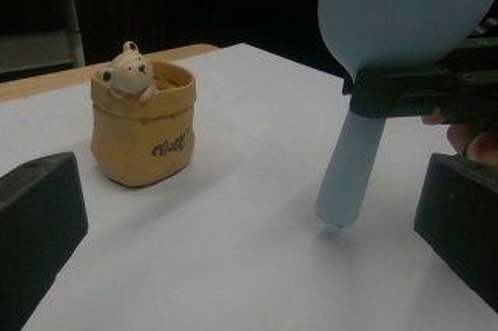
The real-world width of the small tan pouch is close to 2.8in.
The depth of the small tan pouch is 9.3in.
